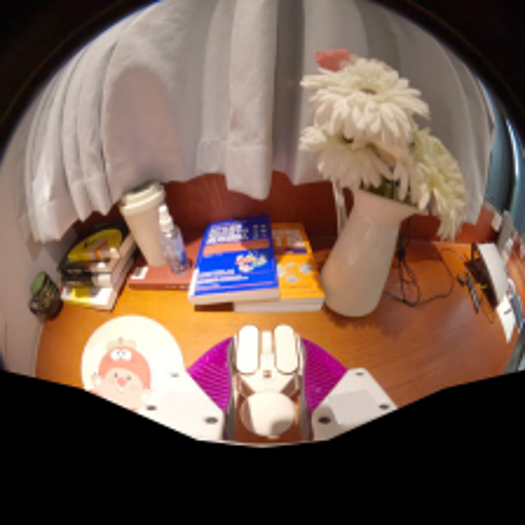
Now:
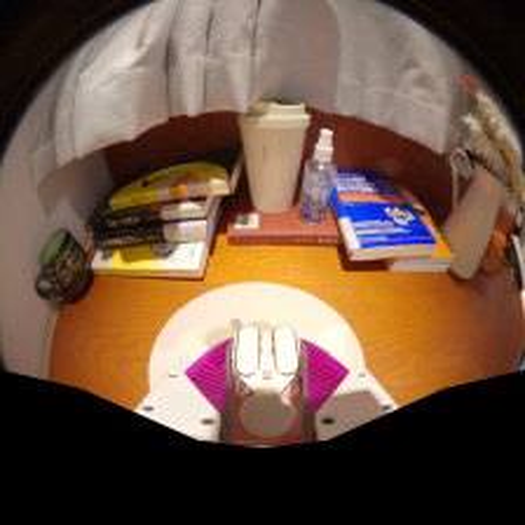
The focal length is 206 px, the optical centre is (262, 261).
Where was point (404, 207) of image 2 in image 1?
[263, 252]
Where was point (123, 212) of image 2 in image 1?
[74, 264]
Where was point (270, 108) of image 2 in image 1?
[127, 201]
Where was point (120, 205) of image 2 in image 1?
[73, 259]
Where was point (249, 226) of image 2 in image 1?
[140, 276]
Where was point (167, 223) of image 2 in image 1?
[93, 275]
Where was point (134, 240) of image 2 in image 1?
[80, 283]
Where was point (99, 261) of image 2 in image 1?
[65, 294]
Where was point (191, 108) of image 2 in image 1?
[81, 217]
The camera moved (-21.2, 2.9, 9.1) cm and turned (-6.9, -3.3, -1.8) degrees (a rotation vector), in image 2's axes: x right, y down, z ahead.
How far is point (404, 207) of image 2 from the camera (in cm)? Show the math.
In image 1: (263, 252)
Lens distortion: too large to triangulate
Estimated depth ≈ 26.9 cm
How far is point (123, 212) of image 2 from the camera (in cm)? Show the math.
In image 1: (74, 264)
Lens distortion: too large to triangulate
Estimated depth ≈ 25.2 cm
